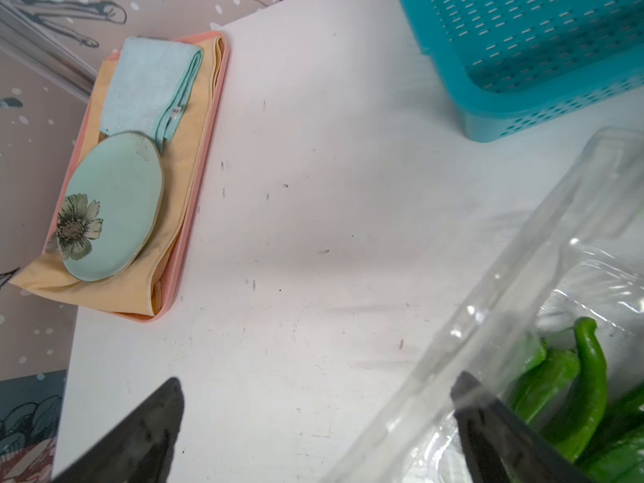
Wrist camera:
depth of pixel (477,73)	261 mm
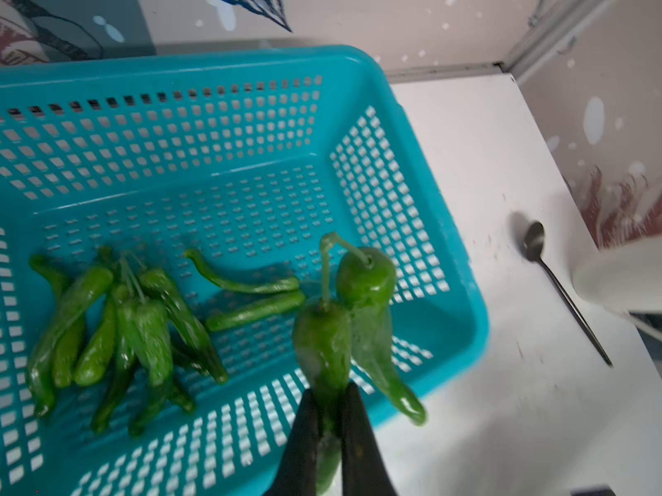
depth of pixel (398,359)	214 mm
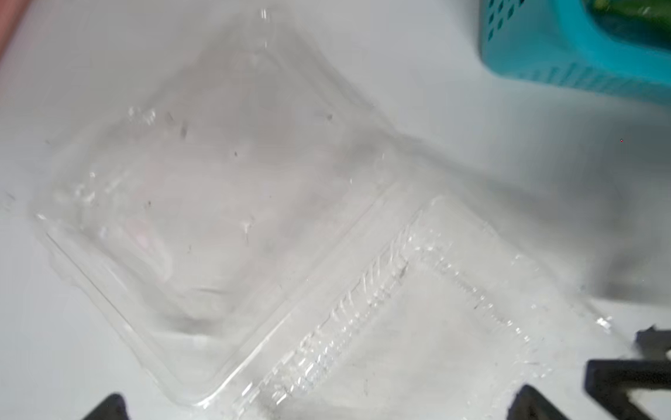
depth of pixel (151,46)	219 mm
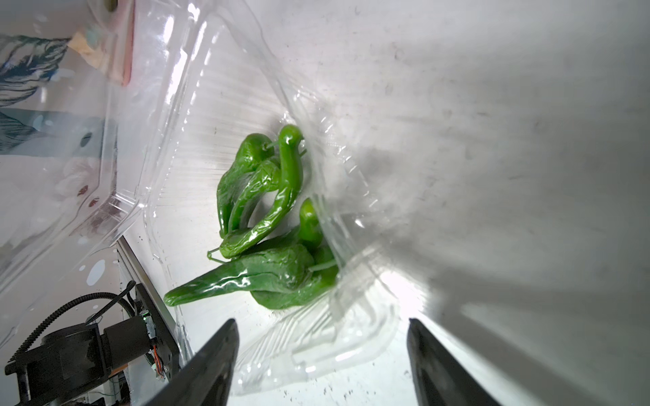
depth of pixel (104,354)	341 mm
